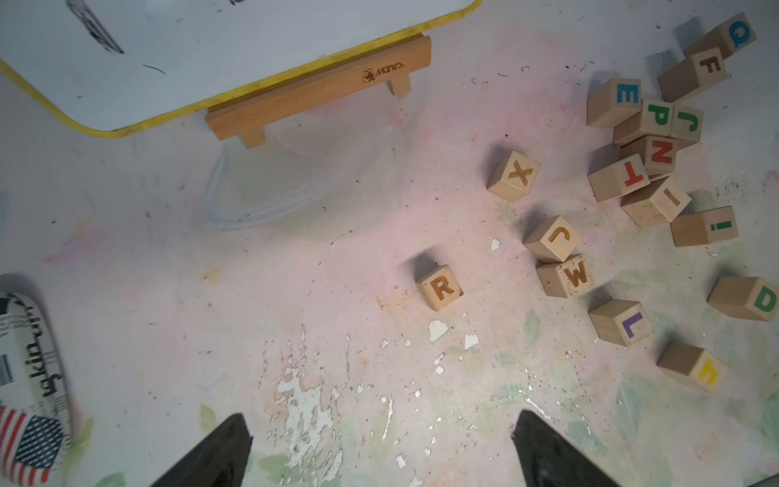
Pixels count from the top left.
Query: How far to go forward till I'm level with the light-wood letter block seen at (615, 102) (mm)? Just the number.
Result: 223
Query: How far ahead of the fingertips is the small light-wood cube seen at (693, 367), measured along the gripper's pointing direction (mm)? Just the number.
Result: 119
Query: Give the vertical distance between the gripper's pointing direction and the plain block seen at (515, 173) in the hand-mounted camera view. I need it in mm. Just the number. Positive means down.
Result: -42
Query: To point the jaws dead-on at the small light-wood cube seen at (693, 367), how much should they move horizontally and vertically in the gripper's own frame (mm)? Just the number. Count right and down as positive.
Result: (287, 106)
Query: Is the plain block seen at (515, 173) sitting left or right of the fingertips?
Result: right
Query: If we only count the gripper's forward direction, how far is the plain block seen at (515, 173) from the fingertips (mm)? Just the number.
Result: 193
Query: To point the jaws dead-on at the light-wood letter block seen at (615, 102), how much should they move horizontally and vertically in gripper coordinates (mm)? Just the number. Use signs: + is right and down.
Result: (216, -96)
